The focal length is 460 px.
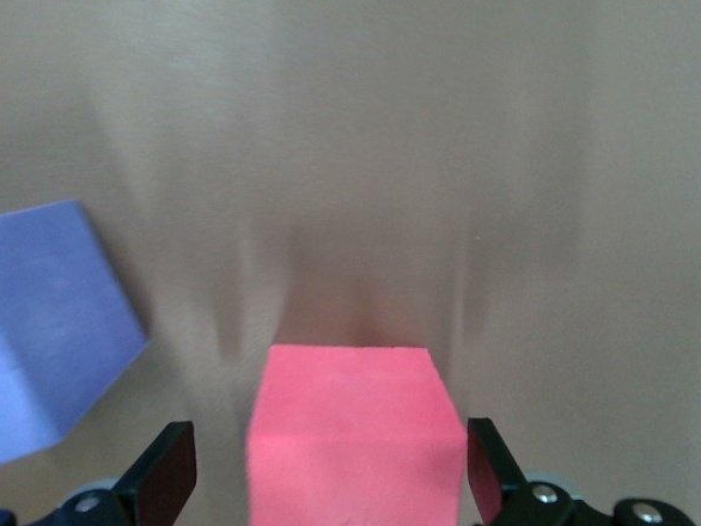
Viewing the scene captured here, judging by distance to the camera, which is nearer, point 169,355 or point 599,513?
point 599,513

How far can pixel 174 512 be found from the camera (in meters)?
0.133

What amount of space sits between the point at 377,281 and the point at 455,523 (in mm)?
84

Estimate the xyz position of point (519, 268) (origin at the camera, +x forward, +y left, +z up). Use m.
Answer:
(0.179, -0.066, -0.002)

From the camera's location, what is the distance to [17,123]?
0.515 ft

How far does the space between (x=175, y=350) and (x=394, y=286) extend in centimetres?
8.7

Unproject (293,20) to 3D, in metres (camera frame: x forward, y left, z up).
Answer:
(0.153, 0.019, 0.080)

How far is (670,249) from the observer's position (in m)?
0.180

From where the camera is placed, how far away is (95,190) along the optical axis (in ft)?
0.537

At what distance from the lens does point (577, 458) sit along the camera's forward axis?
20.3cm

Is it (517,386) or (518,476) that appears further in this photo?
(517,386)

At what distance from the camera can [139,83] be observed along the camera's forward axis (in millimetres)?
155

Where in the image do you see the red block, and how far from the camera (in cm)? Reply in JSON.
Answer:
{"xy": [353, 448], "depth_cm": 12.5}

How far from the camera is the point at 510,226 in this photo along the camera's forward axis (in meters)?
0.174

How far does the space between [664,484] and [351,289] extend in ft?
0.576

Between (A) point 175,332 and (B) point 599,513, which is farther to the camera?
(A) point 175,332

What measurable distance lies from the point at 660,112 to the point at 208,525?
0.796ft

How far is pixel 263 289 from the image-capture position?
17.5 cm
